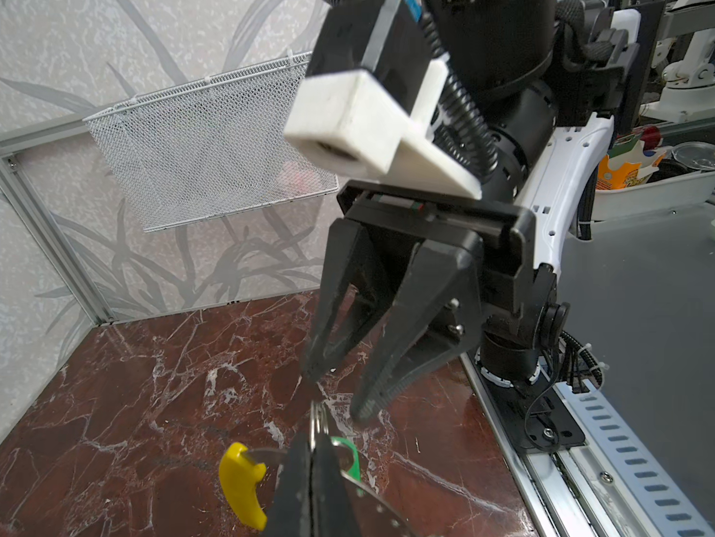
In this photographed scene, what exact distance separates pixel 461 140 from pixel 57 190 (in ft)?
2.503

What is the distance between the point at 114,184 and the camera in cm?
57.7

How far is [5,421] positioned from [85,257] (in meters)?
0.311

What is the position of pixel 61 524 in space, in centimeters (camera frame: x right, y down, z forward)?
(-35.2, 28.4, 34.4)

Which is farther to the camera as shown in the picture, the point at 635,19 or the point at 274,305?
the point at 274,305

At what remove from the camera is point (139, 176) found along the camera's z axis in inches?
19.91

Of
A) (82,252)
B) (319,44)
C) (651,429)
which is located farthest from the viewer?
(82,252)

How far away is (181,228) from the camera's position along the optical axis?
64.1cm

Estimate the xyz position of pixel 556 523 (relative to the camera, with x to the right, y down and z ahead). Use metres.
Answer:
(0.178, 0.217, 0.329)

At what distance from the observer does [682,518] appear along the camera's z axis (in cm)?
32.3

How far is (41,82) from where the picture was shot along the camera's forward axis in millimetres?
477

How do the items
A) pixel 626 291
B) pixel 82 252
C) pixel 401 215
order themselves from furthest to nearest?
pixel 82 252 → pixel 626 291 → pixel 401 215

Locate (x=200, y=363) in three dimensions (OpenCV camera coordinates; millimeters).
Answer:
(-271, 152, 528)

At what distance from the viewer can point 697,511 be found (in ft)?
1.074

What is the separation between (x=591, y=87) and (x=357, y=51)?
7.51 inches

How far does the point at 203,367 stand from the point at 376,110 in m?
0.535

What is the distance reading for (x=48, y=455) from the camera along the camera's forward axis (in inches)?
16.33

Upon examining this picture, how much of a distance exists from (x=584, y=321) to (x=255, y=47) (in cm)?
62.3

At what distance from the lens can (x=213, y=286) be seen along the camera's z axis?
2.354ft

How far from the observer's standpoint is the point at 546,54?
17.4cm

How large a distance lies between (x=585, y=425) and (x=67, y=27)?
0.868 m

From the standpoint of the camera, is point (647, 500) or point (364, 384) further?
point (647, 500)

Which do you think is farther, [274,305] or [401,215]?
[274,305]
